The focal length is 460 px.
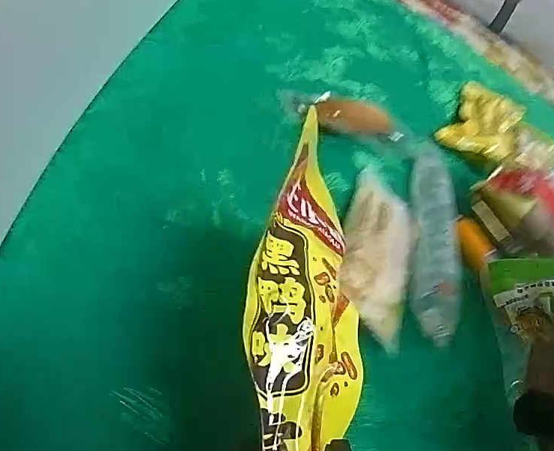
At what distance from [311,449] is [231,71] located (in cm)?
22.4

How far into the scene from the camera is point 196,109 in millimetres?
229

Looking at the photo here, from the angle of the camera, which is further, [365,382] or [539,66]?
[539,66]

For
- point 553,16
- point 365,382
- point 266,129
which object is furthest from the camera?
point 553,16

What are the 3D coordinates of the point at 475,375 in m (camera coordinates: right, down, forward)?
(0.093, 0.066, 0.191)

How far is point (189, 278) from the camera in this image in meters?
0.165

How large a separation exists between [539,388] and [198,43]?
0.268 meters

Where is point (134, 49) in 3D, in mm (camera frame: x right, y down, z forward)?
(-81, -106, 247)

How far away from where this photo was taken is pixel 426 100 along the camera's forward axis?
361 millimetres

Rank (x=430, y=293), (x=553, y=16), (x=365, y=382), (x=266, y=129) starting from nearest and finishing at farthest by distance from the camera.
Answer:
(x=365, y=382) → (x=430, y=293) → (x=266, y=129) → (x=553, y=16)

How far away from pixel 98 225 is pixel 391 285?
0.382 feet

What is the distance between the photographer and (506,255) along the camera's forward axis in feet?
0.793

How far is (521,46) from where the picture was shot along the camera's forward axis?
1210 millimetres

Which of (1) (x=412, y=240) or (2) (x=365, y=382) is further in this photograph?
(1) (x=412, y=240)

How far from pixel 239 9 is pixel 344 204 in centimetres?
20.0

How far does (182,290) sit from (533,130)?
37.7cm

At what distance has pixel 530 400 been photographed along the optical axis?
0.160 metres

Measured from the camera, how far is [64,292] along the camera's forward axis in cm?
14.3

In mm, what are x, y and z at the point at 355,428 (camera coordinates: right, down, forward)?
(28, 72, 152)

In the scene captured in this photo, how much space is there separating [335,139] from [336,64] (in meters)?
0.099

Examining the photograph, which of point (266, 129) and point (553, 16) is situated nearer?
point (266, 129)

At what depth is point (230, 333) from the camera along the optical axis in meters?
0.158

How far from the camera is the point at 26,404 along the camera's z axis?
11.5 centimetres
